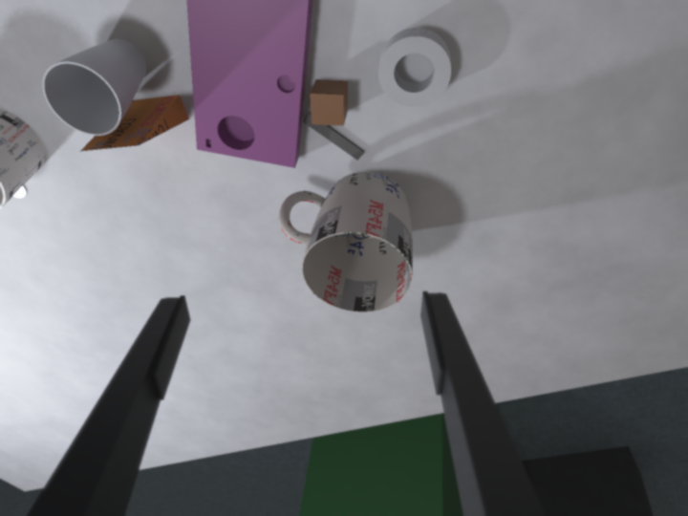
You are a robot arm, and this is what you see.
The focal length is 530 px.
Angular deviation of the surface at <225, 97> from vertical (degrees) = 90°
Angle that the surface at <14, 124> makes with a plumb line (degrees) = 1°
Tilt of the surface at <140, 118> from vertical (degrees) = 0°
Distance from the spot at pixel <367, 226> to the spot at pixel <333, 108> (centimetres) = 10 cm
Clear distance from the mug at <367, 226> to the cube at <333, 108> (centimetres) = 6 cm
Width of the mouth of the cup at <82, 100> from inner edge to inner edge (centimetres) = 6 cm
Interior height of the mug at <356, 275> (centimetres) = 10 cm
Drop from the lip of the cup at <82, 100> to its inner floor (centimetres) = 7 cm
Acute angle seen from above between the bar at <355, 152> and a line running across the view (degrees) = 36°
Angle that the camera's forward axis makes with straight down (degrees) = 43°
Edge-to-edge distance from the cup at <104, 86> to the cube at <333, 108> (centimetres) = 14 cm
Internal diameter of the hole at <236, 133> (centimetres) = 3 cm
